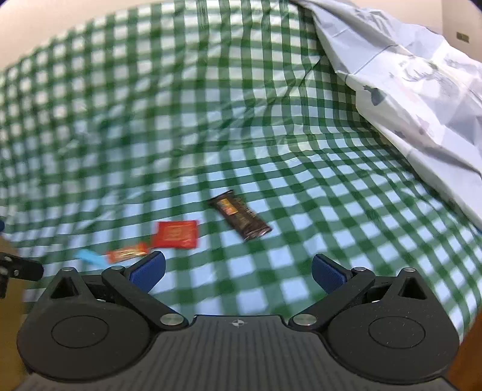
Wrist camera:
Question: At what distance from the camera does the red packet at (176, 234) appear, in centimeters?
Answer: 36.0 centimeters

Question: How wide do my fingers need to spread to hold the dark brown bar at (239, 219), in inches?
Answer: 1.8 inches

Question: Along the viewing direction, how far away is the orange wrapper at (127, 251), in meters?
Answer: 0.334 meters

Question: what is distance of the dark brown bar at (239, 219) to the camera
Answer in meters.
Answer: 0.365 meters

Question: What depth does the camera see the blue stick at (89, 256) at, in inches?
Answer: 12.7 inches

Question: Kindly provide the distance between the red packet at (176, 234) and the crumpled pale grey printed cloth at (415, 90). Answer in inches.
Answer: 29.7 inches

